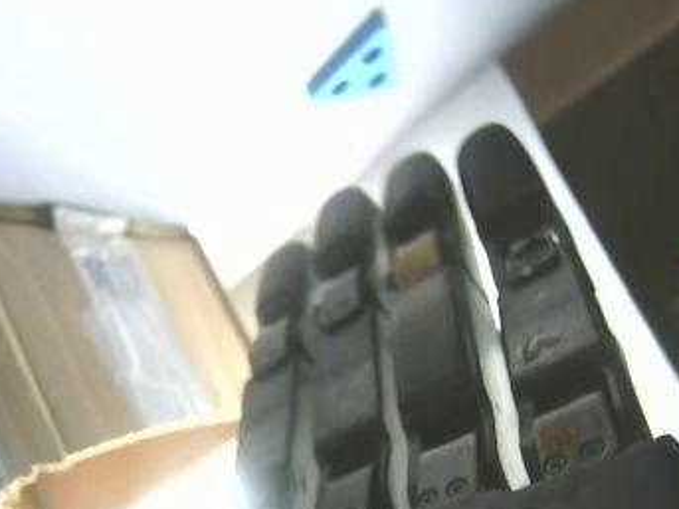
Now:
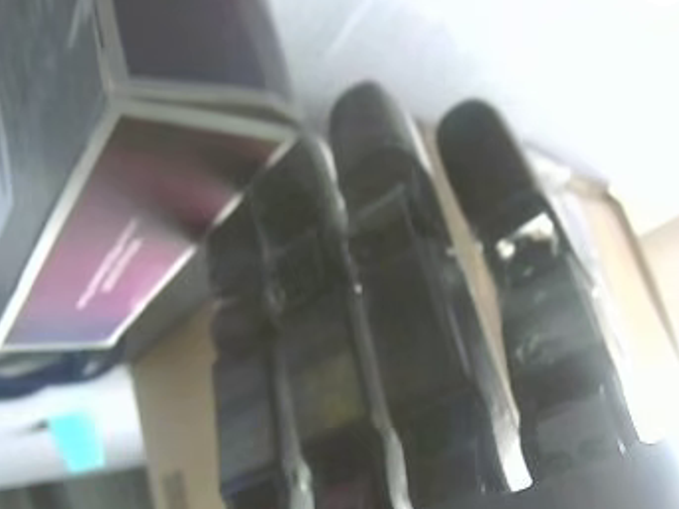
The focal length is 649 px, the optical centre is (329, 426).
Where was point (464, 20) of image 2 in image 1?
out of view
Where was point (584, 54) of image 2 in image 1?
[45, 132]
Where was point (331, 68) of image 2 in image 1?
out of view
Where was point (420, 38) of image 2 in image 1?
out of view
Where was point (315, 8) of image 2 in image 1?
out of view
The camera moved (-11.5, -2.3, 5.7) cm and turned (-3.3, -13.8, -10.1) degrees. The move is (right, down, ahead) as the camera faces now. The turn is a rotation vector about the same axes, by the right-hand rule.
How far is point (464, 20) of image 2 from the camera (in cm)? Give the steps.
Same point in image 1: out of view, so can't triangulate
Depth by eye ~ 19.3 cm
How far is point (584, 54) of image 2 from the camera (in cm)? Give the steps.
Same point in image 1: (45, 132)
Lens distortion: small
Without the rotation = (45, 132) rotated by (3.3, 13.8, 10.1) degrees = (266, 75)
Shift in x = 266 - 584 = -318 px
Pixels from centre = 266 - 329 = -63 px
Depth = (focal length * move right - pixels from centre * move ahead) / shift = (649 * (-11.5) - (-63) * 5.7) / (-318) = (-7463.5 - (-359.1)) / (-318) = -7104.4 / (-318) = 22.3 cm
